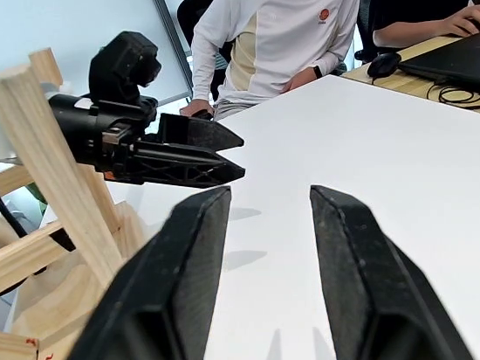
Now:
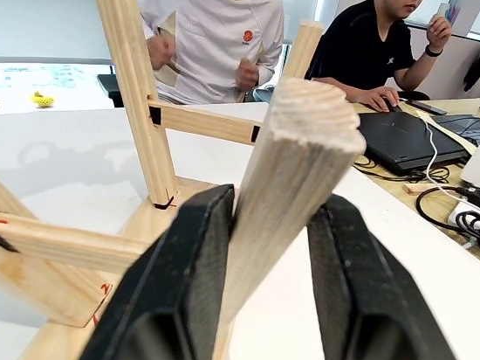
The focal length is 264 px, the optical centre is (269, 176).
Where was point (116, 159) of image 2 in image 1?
hidden
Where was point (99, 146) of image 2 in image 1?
hidden
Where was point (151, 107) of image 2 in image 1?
moved
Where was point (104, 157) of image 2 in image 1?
hidden
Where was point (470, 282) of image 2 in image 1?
out of view
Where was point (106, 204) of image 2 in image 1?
hidden
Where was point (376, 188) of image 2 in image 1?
out of view
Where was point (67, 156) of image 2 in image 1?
hidden
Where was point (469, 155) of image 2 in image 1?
out of view
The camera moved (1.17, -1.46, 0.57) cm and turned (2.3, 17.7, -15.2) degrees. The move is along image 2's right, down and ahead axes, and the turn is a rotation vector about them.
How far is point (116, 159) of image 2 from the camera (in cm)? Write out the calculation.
Match in image 1: hidden, so can't triangulate
Depth: about 41.9 cm
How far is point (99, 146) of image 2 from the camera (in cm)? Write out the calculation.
Match in image 1: hidden, so can't triangulate
Depth: about 44.1 cm
